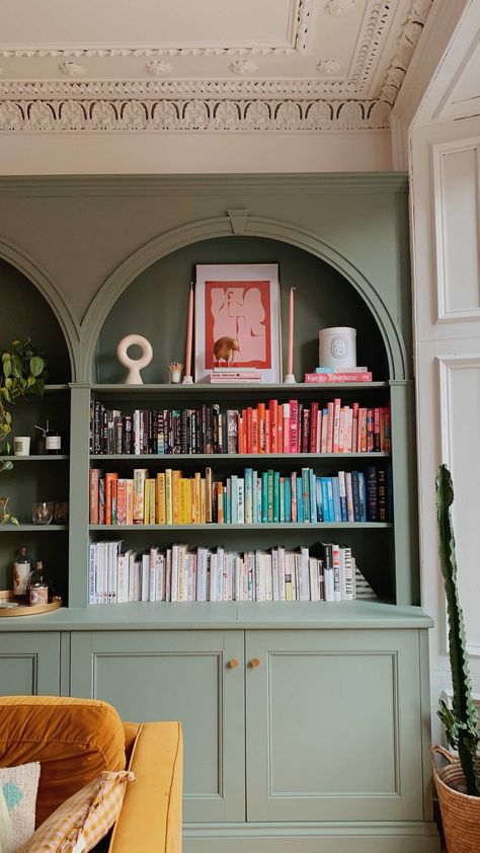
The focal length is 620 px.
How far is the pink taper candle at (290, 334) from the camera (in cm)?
273.0
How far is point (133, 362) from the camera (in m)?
2.73
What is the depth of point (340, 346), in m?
2.77
